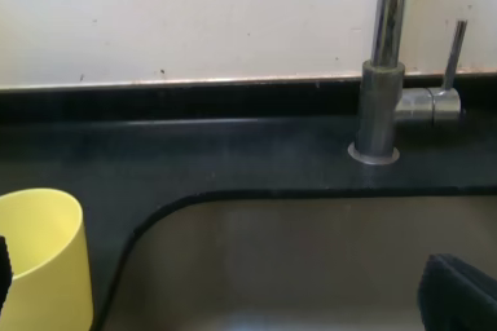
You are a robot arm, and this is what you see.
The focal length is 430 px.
[request] How far must the fingertips go to be at the faucet @ 390,102?
[reply] 333 millimetres.
[request] How far is the yellow cup @ 36,216 from my fingertips?
[reply] 200 millimetres.
